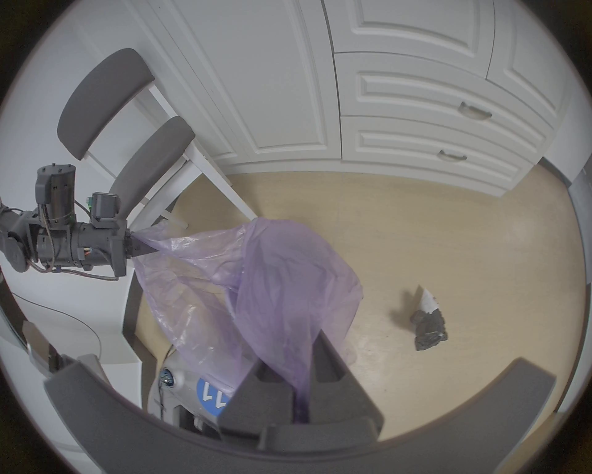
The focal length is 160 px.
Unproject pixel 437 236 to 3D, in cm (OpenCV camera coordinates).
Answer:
(49.7, -0.3, 44.6)

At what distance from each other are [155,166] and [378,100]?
0.543 metres

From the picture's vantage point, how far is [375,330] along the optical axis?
40.4cm

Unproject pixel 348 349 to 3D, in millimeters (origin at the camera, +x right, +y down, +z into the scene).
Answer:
(158, 333, 401)

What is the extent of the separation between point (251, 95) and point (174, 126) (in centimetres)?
24.7

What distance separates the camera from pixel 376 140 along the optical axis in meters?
0.440

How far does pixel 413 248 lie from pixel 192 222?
1.009m

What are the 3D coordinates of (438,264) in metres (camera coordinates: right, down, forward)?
(0.474, 0.088, 0.416)

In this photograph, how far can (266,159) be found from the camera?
648mm

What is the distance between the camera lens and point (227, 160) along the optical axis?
27.30 inches

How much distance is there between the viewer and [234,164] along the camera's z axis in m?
0.733

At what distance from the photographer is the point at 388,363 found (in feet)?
1.169

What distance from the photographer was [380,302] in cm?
43.1

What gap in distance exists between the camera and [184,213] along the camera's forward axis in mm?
821

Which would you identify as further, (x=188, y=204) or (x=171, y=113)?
(x=188, y=204)

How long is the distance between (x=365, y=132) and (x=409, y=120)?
0.140 m

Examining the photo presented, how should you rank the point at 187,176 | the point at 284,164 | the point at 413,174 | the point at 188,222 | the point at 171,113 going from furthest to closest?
the point at 188,222
the point at 284,164
the point at 413,174
the point at 171,113
the point at 187,176

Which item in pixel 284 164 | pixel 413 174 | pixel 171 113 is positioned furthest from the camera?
pixel 284 164

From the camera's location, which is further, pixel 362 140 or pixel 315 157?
pixel 315 157

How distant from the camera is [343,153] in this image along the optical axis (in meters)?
0.529

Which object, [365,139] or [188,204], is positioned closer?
[365,139]

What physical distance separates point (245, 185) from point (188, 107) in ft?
1.418

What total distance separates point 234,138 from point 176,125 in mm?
312
